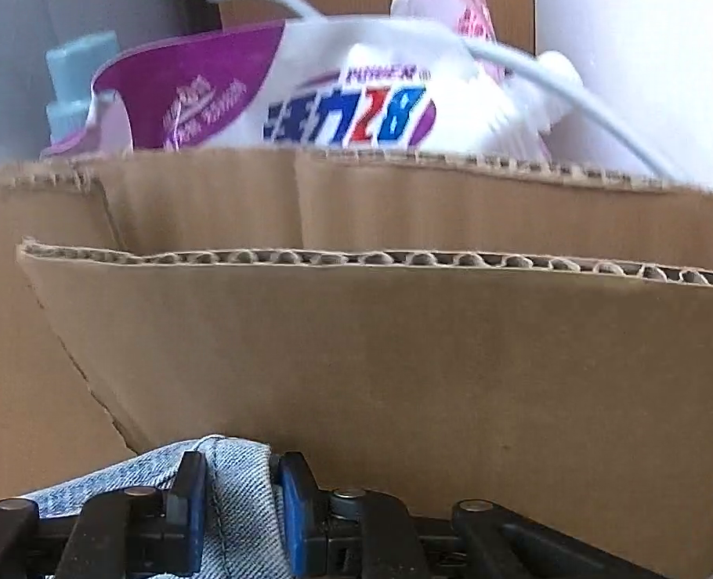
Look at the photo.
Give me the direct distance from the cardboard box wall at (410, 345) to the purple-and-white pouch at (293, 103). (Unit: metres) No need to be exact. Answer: 0.12 metres
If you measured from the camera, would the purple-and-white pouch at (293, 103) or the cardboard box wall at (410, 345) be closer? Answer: The cardboard box wall
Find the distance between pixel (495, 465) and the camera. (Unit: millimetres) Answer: 131 millimetres
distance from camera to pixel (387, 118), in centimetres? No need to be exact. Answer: 19 centimetres
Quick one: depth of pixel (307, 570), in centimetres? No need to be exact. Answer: 9 centimetres
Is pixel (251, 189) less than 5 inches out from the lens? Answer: No
